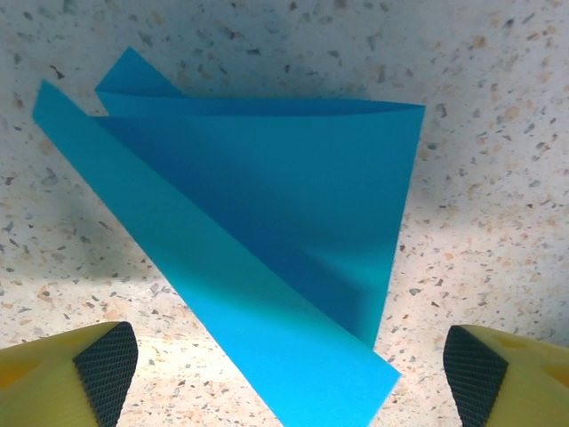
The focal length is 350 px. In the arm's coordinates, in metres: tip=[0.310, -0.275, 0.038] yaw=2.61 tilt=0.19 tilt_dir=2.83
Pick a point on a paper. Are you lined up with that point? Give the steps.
Paper: pixel (263, 204)
Going straight down, the gripper lands at: (274, 282)
Error right in the picture ≈ -0.003 m
Error up in the picture ≈ 0.031 m
Picture right, in the arm's axes = (cos(yaw), sin(yaw)) = (cos(2.61), sin(2.61)) = (-0.862, 0.507)
Picture up, in the arm's axes = (-sin(yaw), cos(yaw)) = (-0.507, -0.862)
Move = error right × picture right + error up × picture up = -0.003 × (-0.862, 0.507) + 0.031 × (-0.507, -0.862) = (-0.013, -0.028) m
Target = tip + move = (0.310, -0.275) + (-0.013, -0.028) = (0.297, -0.303) m
Distance to move = √((-0.013)² + (-0.028)²) = 0.031 m
Lined up (within 0.02 m)? 0.031 ≥ 0.02, so no
